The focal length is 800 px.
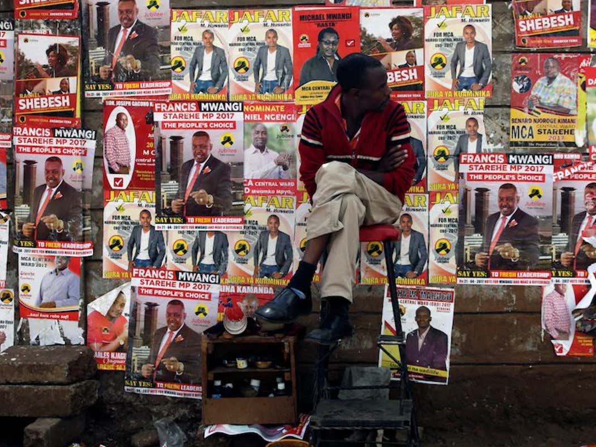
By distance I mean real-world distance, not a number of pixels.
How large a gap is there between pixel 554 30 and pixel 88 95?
2696 millimetres

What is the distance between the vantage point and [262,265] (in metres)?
4.67

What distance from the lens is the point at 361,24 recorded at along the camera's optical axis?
14.7 feet

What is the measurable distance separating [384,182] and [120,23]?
1925 mm

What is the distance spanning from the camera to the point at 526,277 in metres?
4.46

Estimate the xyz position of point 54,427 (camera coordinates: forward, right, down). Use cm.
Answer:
(450, -134, 113)

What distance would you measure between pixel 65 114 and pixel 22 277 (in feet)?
3.34

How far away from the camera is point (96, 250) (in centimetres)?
486

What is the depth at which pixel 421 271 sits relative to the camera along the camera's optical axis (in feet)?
14.9

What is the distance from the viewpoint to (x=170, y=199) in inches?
187

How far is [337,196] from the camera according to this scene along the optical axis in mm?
3774

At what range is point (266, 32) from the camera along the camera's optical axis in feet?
15.0

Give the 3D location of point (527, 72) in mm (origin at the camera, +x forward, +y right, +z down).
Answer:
(4378, 1273, -841)

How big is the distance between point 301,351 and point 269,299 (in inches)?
14.1

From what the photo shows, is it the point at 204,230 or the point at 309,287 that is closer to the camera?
the point at 309,287

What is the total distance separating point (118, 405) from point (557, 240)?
9.07 feet

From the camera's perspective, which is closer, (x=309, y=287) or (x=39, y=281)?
(x=309, y=287)

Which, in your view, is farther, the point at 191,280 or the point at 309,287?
the point at 191,280

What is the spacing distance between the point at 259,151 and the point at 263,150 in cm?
2

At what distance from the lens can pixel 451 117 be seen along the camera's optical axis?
4.44m

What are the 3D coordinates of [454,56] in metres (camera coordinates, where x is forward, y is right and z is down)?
(4.42, 0.88, -0.93)
